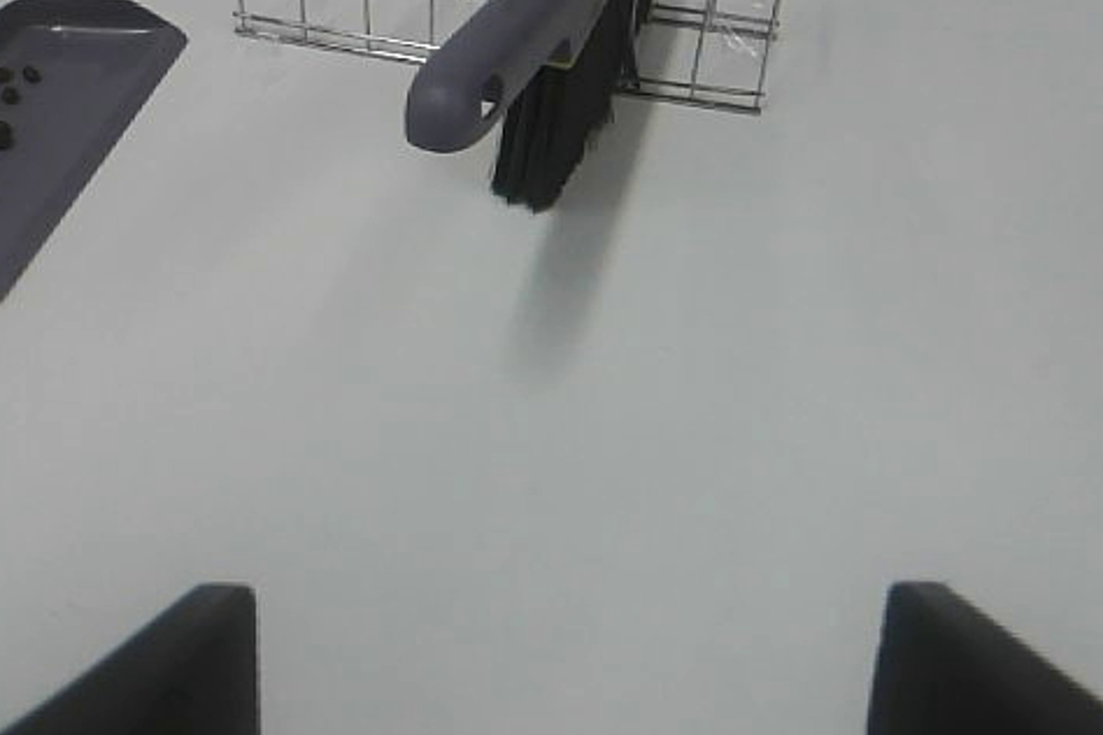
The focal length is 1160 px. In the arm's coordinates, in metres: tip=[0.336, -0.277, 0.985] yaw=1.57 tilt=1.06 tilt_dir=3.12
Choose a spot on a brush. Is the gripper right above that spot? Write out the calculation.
Brush: pixel (543, 31)
Going straight down, the gripper lands: below the picture
Error right in the picture: about 0.005 m
Error up in the picture: about 0.334 m
Picture right, in the arm's axes = (cos(yaw), sin(yaw)) = (cos(1.57), sin(1.57)) = (0.001, 1.000)
Picture up, in the arm's axes = (-sin(yaw), cos(yaw)) = (-1.000, 0.001)
Move = error right * picture right + error up * picture up = 0.005 * (0.001, 1.000) + 0.334 * (-1.000, 0.001) = (-0.334, 0.005) m
New position = tip + move = (0.336, -0.277) + (-0.334, 0.005) = (0.002, -0.272) m
Distance to move = sqrt((-0.334)^2 + 0.005^2) = 0.334 m
Lined up (within 0.02 m)? 0.334 >= 0.02, so no
